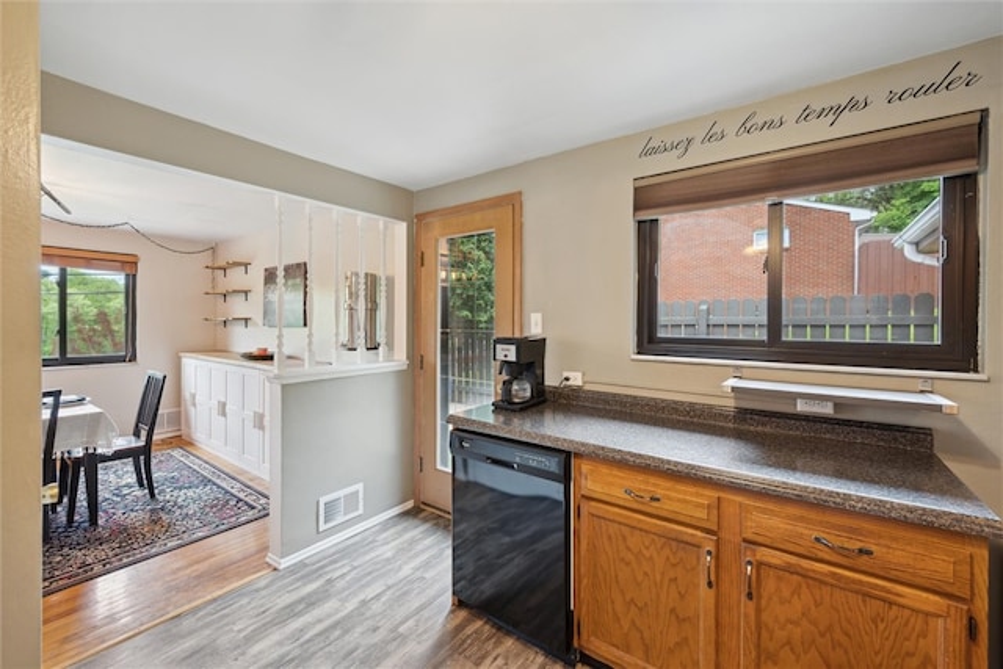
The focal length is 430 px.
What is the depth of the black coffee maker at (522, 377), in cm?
233.2
